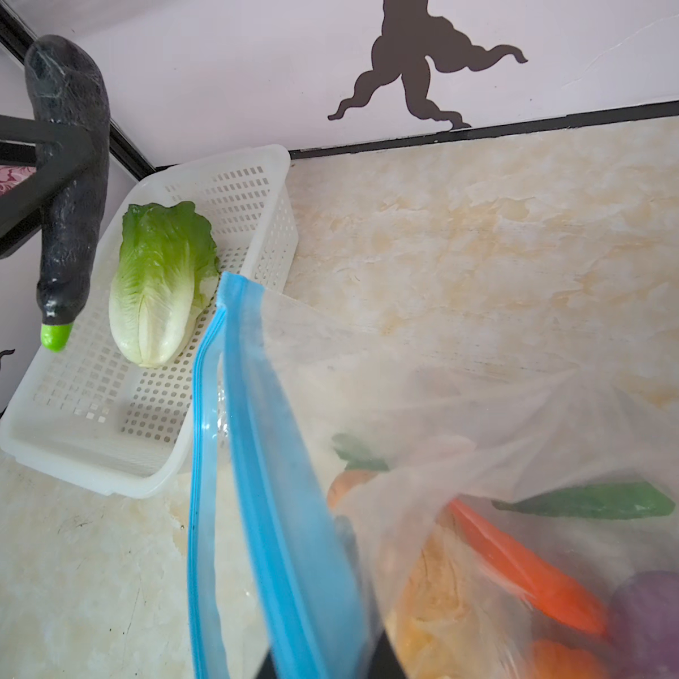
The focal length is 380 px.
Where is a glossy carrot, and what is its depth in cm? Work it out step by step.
Position in the image: (553, 592)
Endpoints: (511, 591), (536, 555)
Apparent size = √((536 − 511)² + (591 − 555)²) = 44 px
Real size ≈ 2.5 cm
Distance = focal length × real size / apparent size = 380 × 2.5 / 44 = 21.6 cm
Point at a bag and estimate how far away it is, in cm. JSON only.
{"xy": [504, 503], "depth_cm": 25.4}
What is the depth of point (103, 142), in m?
0.22
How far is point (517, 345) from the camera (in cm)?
32.1
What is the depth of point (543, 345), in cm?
31.2
